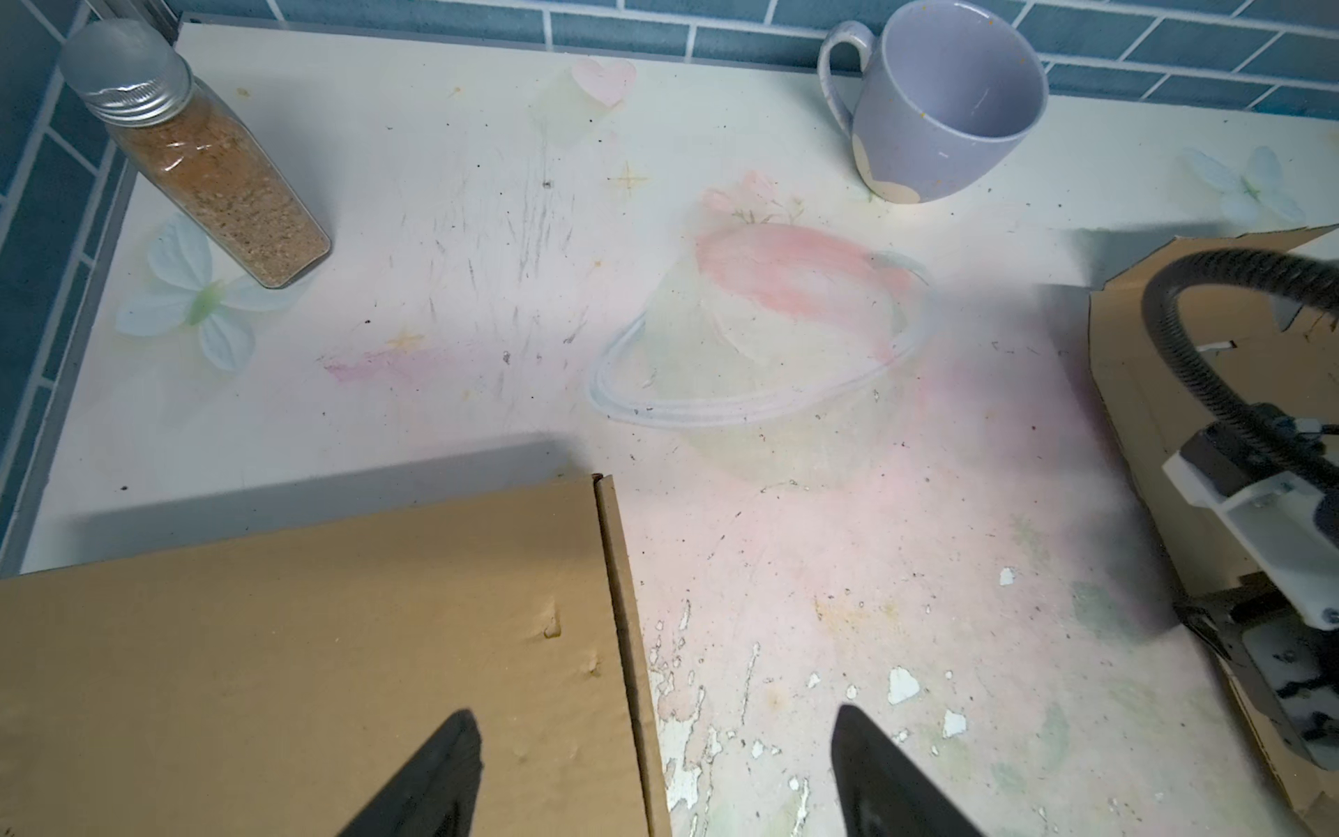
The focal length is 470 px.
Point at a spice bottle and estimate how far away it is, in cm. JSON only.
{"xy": [203, 159], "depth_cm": 23.1}
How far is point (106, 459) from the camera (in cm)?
27.1
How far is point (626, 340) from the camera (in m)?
0.323
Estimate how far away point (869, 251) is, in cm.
36.4
